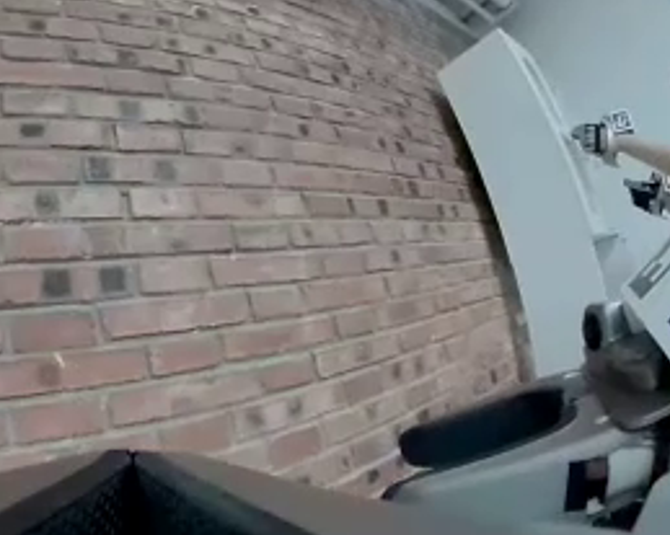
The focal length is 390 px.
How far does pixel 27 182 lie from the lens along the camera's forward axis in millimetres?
402

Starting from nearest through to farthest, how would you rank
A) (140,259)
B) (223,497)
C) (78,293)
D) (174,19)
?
(223,497) → (78,293) → (140,259) → (174,19)

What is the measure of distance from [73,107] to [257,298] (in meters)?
0.430

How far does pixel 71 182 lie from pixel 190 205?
0.193m

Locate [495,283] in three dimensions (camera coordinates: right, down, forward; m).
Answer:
(0.498, 0.047, 1.308)

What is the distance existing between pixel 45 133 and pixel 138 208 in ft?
0.604

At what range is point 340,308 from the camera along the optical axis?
0.768 m

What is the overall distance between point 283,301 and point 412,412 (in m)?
0.398

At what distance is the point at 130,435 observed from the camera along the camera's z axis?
433 millimetres

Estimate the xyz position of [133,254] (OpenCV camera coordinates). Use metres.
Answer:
(-0.274, -0.018, 0.495)

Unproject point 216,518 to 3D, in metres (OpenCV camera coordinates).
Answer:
(-0.020, 0.052, 0.072)

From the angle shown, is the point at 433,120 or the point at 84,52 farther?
the point at 433,120

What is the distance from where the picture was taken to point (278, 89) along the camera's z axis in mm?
828

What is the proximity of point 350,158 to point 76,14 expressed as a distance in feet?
2.151

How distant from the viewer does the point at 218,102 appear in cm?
69.3

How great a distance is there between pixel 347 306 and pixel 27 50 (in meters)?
0.737

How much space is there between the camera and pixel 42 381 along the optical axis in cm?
36.6

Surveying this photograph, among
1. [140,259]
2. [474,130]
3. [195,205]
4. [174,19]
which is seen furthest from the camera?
[474,130]

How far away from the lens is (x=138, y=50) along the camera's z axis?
0.595 metres

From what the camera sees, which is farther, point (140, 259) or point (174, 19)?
point (174, 19)

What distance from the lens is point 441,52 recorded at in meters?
1.693

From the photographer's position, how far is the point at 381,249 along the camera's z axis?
2.991 ft

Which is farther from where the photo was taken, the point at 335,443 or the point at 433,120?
the point at 433,120
